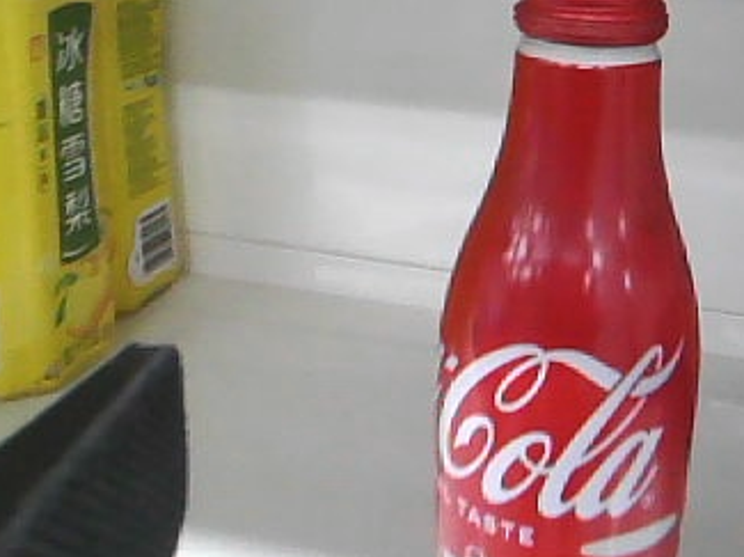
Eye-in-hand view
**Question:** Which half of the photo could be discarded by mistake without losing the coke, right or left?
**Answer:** left

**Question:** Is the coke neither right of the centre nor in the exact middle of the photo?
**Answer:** no

